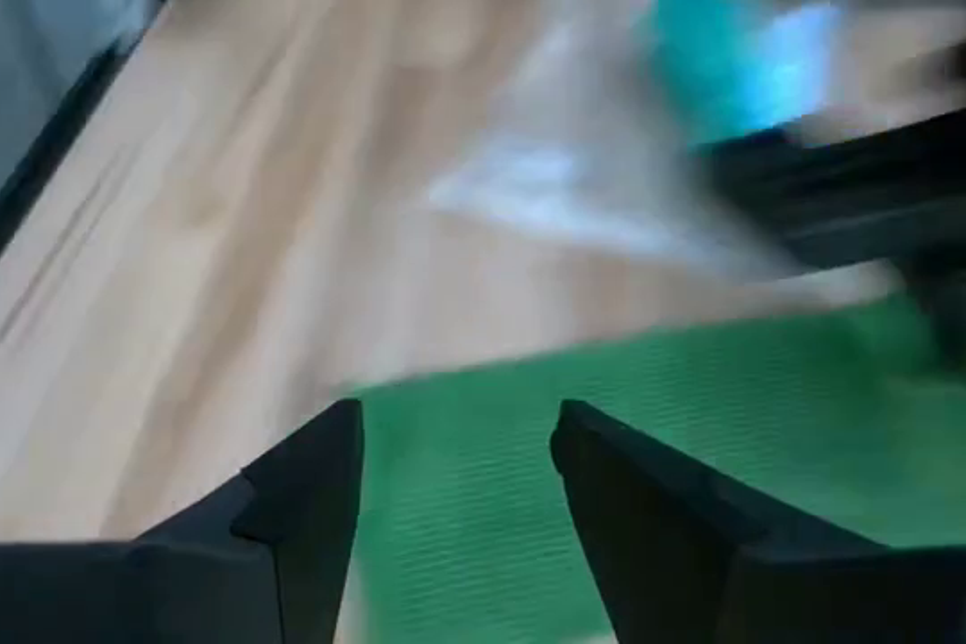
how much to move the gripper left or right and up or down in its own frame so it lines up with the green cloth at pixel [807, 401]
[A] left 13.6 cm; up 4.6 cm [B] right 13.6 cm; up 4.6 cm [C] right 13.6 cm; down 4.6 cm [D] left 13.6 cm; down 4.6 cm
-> [C] right 13.6 cm; down 4.6 cm
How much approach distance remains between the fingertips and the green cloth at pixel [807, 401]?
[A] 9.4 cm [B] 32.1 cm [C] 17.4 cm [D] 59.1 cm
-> [A] 9.4 cm
